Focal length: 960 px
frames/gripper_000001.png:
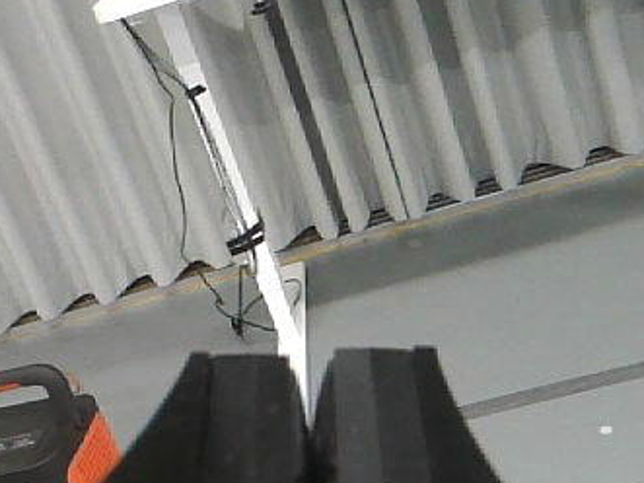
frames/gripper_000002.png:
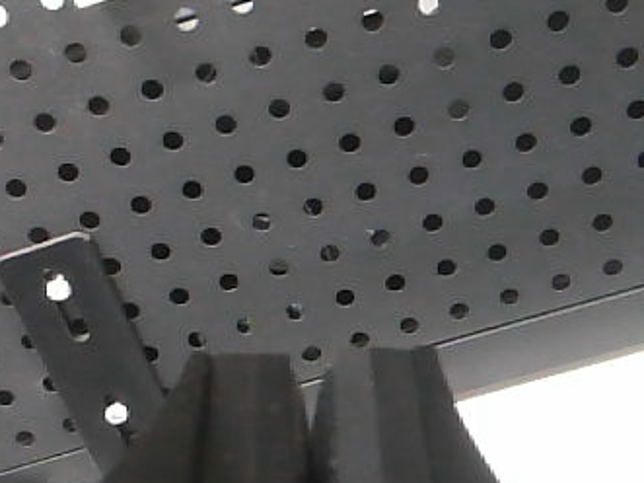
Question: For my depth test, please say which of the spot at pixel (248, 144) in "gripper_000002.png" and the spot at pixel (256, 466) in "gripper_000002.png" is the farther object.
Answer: the spot at pixel (248, 144) in "gripper_000002.png"

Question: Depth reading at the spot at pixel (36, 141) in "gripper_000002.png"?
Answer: 0.27 m

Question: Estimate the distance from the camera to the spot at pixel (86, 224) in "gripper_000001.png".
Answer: 2.43 m

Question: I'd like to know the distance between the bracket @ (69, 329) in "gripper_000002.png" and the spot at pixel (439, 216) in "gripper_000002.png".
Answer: 0.12 m

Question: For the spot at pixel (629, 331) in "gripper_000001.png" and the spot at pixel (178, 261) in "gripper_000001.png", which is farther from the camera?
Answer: the spot at pixel (178, 261) in "gripper_000001.png"

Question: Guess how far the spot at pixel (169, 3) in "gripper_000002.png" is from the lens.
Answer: 0.25 m

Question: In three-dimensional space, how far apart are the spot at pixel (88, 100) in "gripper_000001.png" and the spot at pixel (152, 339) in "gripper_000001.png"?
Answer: 0.59 m

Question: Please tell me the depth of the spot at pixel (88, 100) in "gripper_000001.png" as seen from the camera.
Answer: 2.27 m

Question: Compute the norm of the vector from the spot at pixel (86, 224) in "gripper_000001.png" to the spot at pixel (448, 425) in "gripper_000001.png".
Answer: 2.41 m

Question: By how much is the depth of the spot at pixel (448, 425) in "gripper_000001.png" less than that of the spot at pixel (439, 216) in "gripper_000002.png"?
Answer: 0.19 m

